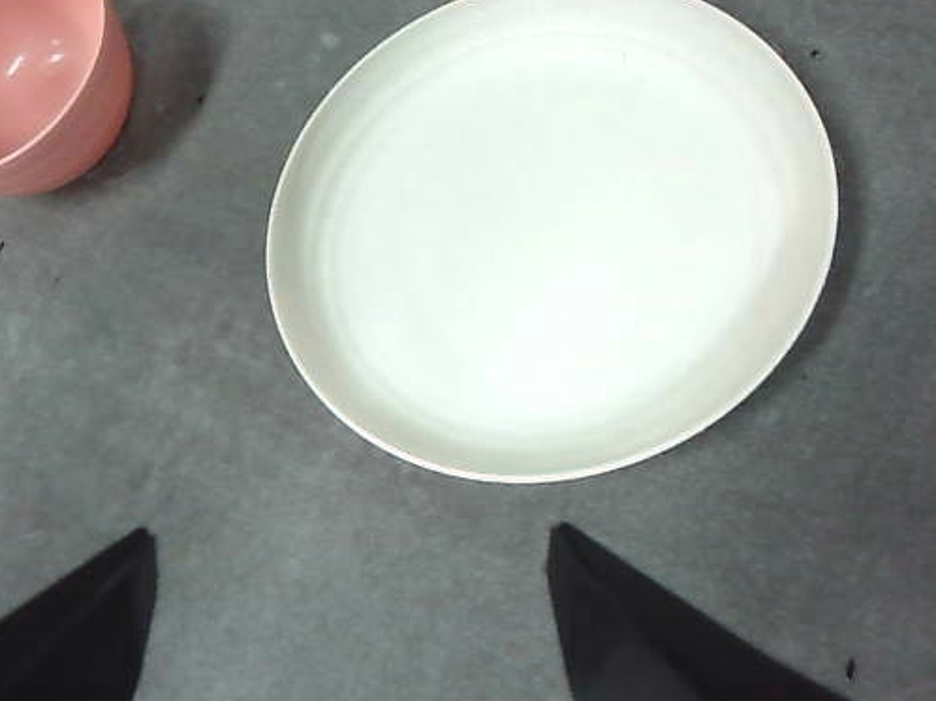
How broad is the white plate? -> About 20.0 cm
the bowl or the white plate nearer to camera -> The white plate
